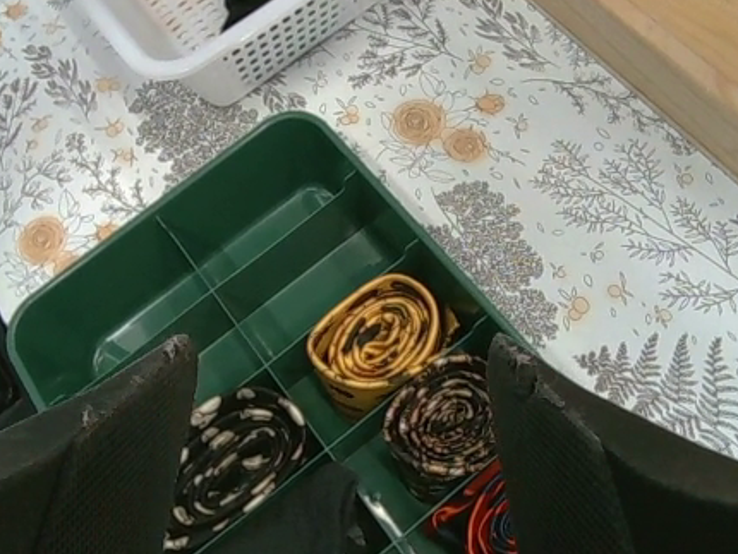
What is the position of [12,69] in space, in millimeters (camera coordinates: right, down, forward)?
(-313, -182, 574)

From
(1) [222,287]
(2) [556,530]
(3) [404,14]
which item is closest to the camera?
(2) [556,530]

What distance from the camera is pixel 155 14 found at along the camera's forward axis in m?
0.566

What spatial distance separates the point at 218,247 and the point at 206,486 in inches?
6.60

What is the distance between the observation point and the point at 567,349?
1.432 ft

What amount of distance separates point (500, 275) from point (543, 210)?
5.6cm

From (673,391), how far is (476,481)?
15.2 centimetres

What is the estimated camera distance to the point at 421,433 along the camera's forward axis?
37.3cm

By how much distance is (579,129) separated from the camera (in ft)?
1.595

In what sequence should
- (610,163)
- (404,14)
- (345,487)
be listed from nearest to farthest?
(345,487) < (610,163) < (404,14)

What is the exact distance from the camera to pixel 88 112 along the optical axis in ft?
1.799

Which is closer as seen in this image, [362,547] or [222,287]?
[362,547]

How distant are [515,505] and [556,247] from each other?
35.6 cm

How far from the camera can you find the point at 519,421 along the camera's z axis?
0.121m

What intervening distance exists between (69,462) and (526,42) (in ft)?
1.654

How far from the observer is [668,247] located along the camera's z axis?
1.476 feet

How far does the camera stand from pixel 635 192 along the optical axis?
46.6cm

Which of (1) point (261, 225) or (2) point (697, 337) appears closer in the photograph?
(2) point (697, 337)

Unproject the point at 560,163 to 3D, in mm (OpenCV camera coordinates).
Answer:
(135, -80, 480)

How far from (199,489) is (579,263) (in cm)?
28.0

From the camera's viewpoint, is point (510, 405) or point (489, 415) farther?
point (489, 415)

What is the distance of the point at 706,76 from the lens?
42.8cm

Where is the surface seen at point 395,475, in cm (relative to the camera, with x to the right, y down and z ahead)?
(1.6, 12.0, 41.1)
